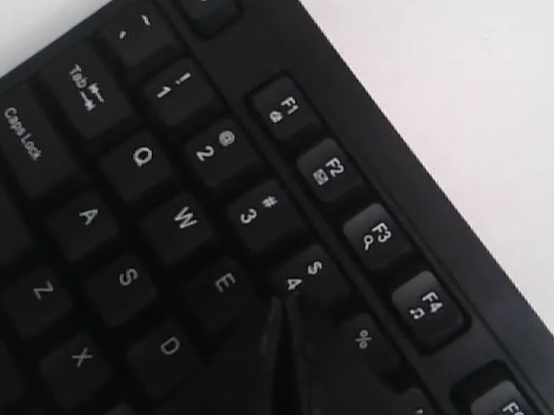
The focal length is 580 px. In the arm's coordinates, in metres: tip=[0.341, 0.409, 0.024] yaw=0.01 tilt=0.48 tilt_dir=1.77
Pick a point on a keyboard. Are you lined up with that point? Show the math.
Keyboard: pixel (186, 164)
Spot straight below the gripper: (286, 357)
Gap right in the picture ~ -0.026 m
Gap up in the picture ~ 0.046 m
Picture right, in the arm's axes = (cos(yaw), sin(yaw)) = (cos(0.01), sin(0.01)) = (1.000, 0.010)
Picture up, in the arm's axes = (-sin(yaw), cos(yaw)) = (-0.010, 1.000)
Move = gap right * picture right + gap up * picture up = -0.026 * (1.000, 0.010) + 0.046 * (-0.010, 1.000) = (-0.026, 0.046) m
New position = tip + move = (0.341, 0.409) + (-0.026, 0.046) = (0.315, 0.455) m
Length of the move = sqrt((-0.026)**2 + 0.046**2) = 0.053 m
Lined up (within 0.02 m)? 0.053 >= 0.02, so no
